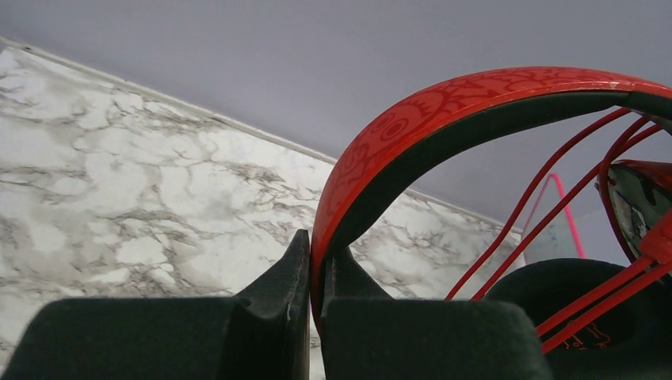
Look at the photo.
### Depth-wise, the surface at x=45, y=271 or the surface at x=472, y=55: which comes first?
It's the surface at x=45, y=271.

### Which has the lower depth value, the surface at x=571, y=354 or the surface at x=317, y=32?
The surface at x=571, y=354 is nearer.

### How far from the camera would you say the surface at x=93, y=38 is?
I'd estimate 50.2 centimeters.

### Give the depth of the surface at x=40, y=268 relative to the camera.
39.2 centimeters or so.

